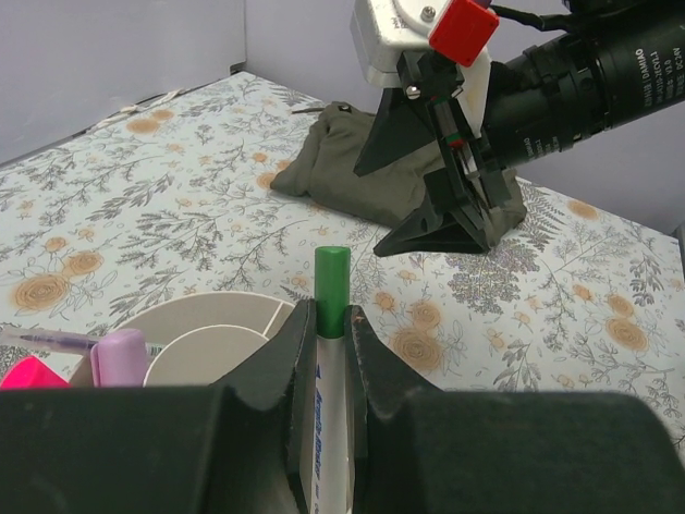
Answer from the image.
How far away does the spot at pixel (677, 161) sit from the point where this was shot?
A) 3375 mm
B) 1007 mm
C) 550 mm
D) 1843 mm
C) 550 mm
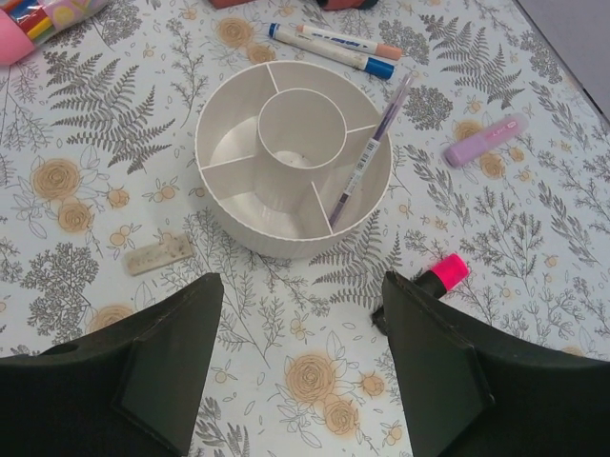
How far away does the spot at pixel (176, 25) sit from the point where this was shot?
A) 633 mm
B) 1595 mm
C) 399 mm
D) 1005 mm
C) 399 mm
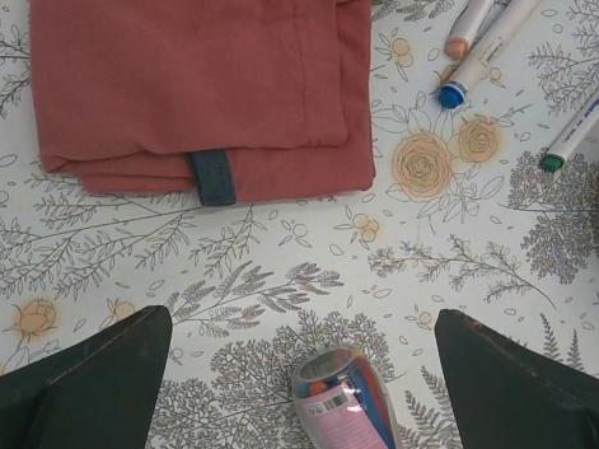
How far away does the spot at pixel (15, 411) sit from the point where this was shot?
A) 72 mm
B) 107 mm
A) 72 mm
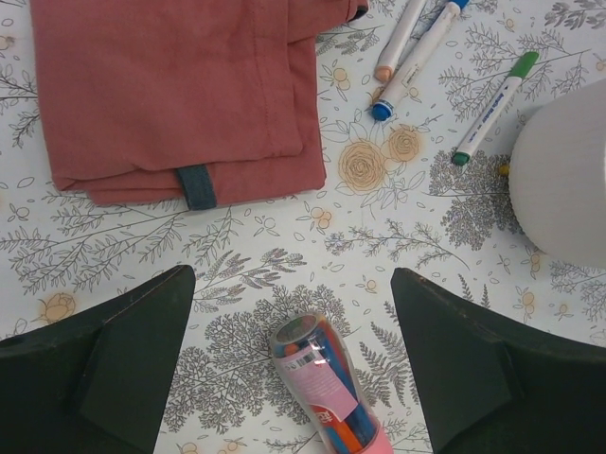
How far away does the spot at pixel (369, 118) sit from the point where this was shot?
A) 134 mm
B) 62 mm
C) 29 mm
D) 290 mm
D) 290 mm
